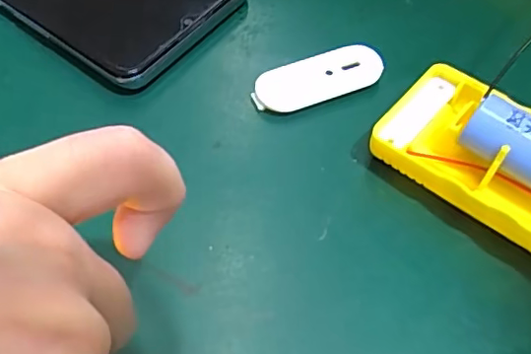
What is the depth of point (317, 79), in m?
0.210
